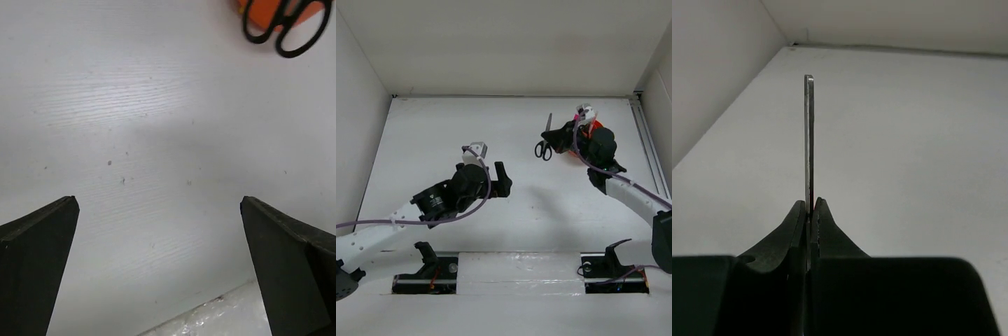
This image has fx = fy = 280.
the point at 871,145 camera range (centimeters) ... 46
the point at 767,200 camera range (centimeters) ... 49
the point at 934,182 camera range (centimeters) ... 38
the point at 765,178 camera range (centimeters) ... 52
the point at 940,255 camera range (centimeters) ... 33
the point at 911,182 camera range (centimeters) ... 39
depth at the point at 811,228 (centimeters) ... 10
